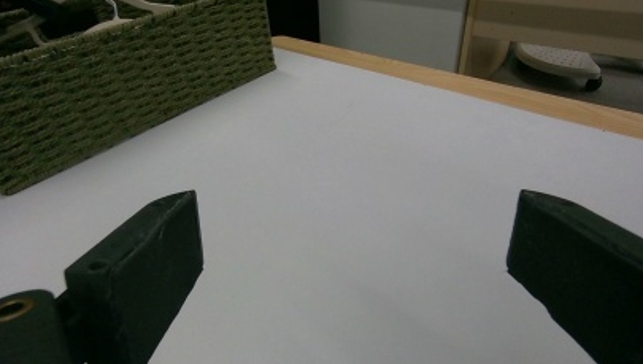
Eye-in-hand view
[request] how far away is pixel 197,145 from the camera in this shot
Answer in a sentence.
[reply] Pixel 197,145 has a depth from the camera of 39.4 cm.
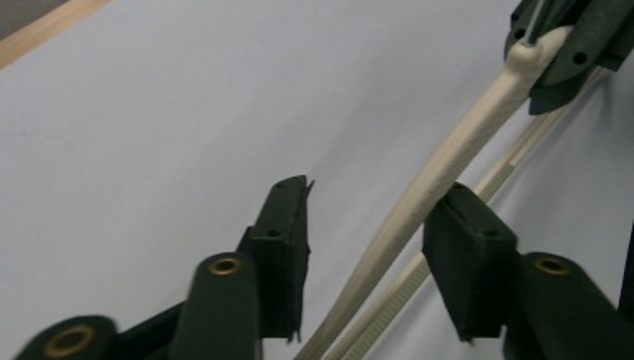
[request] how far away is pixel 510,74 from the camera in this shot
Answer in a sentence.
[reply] Pixel 510,74 has a depth from the camera of 7.7 cm.
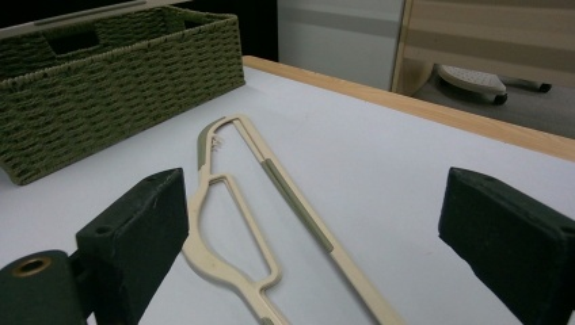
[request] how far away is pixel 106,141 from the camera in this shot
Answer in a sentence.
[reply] Pixel 106,141 has a depth from the camera of 41.5 cm.
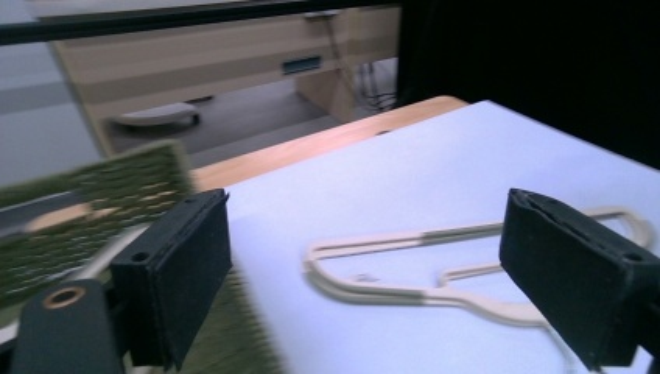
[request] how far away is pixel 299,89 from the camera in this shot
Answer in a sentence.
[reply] Pixel 299,89 has a depth from the camera of 222.4 cm.
